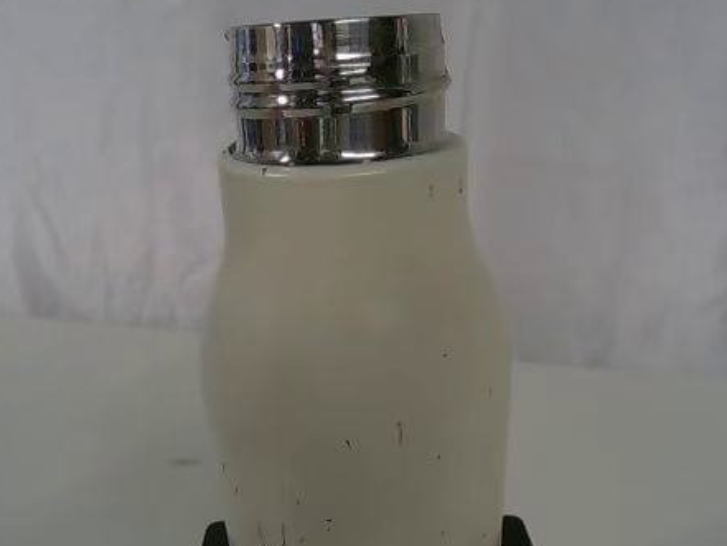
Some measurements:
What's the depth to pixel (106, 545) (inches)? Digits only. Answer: 12.5
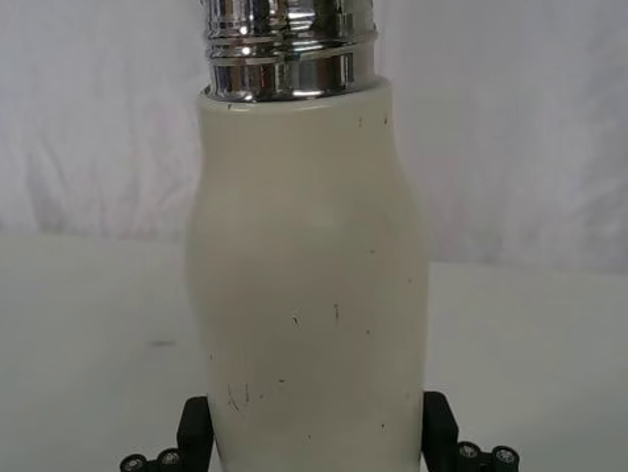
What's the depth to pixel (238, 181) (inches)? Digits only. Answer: 4.6
